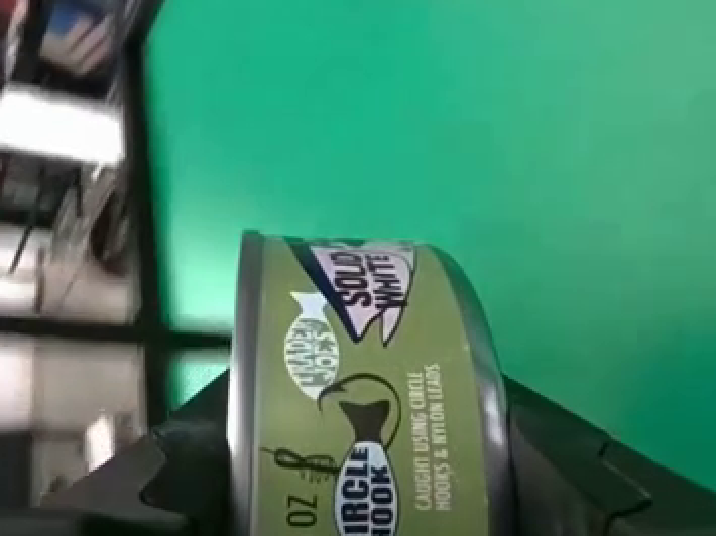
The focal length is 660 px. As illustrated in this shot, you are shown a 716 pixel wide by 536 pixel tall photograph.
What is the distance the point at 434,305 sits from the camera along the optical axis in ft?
0.282

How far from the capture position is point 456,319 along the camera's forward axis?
0.085m

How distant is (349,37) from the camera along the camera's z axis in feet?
0.898

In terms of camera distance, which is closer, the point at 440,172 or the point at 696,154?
the point at 696,154

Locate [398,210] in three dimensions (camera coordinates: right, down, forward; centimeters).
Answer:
(1.4, -2.1, 23.6)

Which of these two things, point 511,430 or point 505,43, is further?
point 505,43

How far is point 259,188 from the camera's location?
1.083ft

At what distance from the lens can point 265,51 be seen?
339 millimetres

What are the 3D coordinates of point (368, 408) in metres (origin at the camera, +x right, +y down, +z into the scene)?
(0.001, 0.016, 0.075)

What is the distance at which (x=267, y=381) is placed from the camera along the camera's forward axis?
0.075m

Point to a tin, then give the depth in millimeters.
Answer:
(360, 428), 73 millimeters

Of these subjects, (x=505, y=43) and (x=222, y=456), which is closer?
(x=222, y=456)

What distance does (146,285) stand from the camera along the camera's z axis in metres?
0.433

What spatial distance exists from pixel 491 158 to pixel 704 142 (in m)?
0.064

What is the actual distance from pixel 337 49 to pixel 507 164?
118 millimetres

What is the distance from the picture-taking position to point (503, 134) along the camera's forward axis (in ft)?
0.653

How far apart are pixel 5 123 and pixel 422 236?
178.7 cm

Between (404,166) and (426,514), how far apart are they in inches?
6.93
